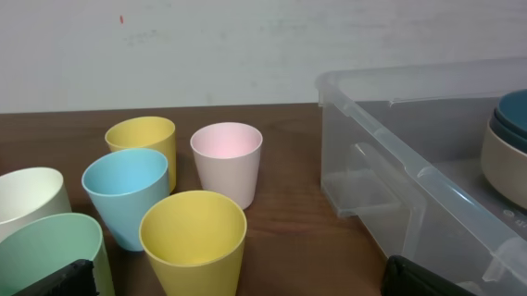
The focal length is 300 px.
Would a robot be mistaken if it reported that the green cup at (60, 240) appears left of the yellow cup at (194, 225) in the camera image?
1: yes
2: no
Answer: 2
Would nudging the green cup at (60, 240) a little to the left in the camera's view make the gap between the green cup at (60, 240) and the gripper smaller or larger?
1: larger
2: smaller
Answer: 1
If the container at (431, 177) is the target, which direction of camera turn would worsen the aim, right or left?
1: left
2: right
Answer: 1
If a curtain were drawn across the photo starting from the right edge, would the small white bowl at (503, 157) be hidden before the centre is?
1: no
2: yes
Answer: 2
